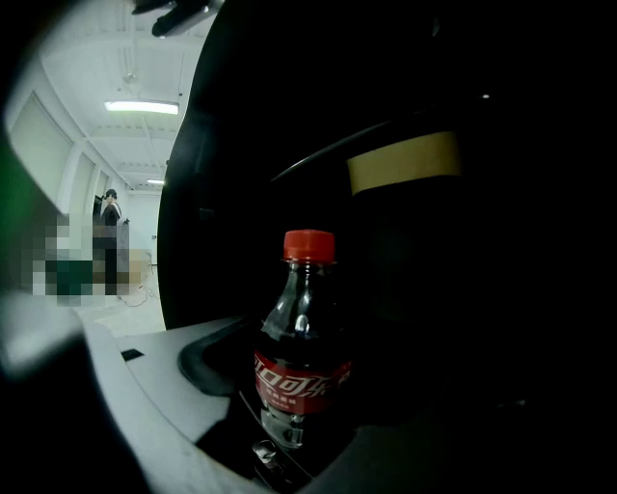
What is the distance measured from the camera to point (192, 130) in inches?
5.86

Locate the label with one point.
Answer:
[300,385]

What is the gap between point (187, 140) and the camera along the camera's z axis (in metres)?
0.147
